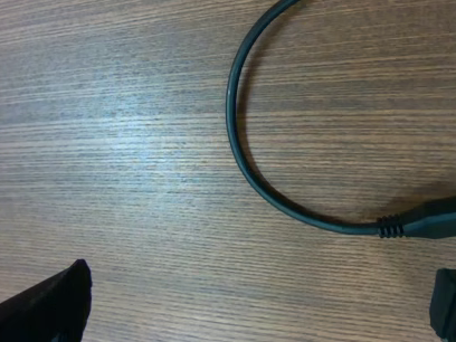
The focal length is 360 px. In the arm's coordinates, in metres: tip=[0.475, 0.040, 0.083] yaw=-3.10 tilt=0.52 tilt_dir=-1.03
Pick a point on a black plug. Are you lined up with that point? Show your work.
Black plug: pixel (447, 217)
Where the gripper would land: (314, 226)
Offset right in the picture ≈ 0.058 m
Offset up in the picture ≈ 0.010 m
Picture right, in the arm's axes = (cos(yaw), sin(yaw)) = (cos(-3.10), sin(-3.10)) = (-0.999, -0.042)
Picture up, in the arm's axes = (-sin(yaw), cos(yaw)) = (0.042, -0.999)
Move = offset right × picture right + offset up × picture up = 0.058 × (-0.999, -0.042) + 0.010 × (0.042, -0.999) = (-0.058, -0.012) m
New position = tip + move = (0.475, 0.040) + (-0.058, -0.012) = (0.417, 0.028) m
Length of the move = √((-0.058)² + (-0.012)²) = 0.059 m
Lined up (within 0.02 m)? 0.059 ≥ 0.02, so no
